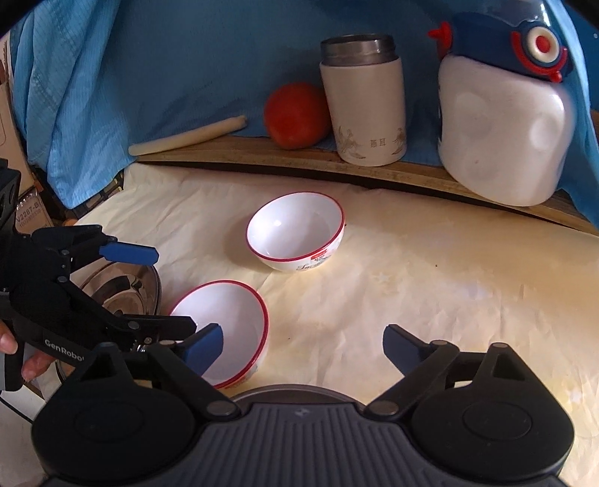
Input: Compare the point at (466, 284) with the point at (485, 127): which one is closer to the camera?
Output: the point at (485, 127)
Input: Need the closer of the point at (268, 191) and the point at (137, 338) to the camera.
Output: the point at (137, 338)
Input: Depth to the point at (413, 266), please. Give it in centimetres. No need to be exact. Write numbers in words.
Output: twenty-three centimetres
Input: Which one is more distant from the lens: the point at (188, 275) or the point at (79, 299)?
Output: the point at (188, 275)
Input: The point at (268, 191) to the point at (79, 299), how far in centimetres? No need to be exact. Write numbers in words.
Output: twenty-five centimetres
